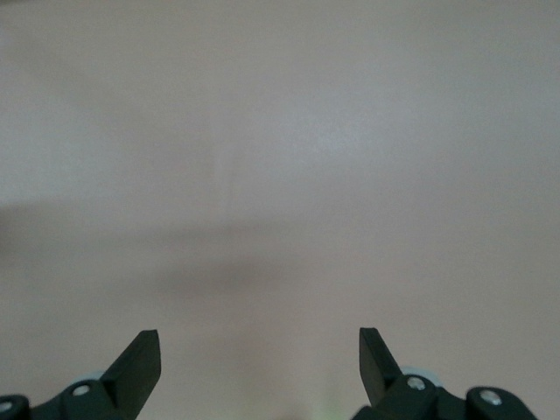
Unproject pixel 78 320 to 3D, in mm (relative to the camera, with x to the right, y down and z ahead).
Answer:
(-432, 232, 711)

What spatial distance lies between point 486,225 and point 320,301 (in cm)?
36.8

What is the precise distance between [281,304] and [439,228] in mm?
357

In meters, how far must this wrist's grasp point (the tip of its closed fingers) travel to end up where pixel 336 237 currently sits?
0.534

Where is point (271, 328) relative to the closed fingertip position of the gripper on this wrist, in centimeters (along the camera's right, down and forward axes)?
(-1.1, 18.6, 54.4)

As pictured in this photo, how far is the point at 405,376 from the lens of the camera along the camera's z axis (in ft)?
0.357

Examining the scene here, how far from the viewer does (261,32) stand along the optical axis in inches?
25.18

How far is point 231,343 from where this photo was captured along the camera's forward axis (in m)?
0.713

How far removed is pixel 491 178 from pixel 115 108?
0.754 meters

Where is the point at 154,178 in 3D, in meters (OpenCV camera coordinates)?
(-0.255, -0.065, 0.674)

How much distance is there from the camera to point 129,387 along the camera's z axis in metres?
0.121

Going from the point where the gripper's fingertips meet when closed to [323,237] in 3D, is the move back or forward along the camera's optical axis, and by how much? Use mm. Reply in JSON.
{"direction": "forward", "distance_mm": 521}

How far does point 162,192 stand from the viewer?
67.8 centimetres

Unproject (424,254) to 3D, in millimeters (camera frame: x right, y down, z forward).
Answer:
(290, 87, 686)

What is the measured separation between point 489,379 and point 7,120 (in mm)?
1126

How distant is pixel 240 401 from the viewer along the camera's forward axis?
72.8cm

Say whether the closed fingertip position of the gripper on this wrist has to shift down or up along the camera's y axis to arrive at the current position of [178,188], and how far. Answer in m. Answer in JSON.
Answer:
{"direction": "up", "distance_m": 0.105}

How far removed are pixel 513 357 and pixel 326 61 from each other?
2.370ft

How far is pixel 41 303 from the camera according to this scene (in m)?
0.707

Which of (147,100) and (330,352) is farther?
(330,352)

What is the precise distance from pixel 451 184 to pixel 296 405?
56.8 cm

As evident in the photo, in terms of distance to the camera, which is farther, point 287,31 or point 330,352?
point 330,352

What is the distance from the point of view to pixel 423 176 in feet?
2.191

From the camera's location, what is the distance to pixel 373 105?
2.142ft
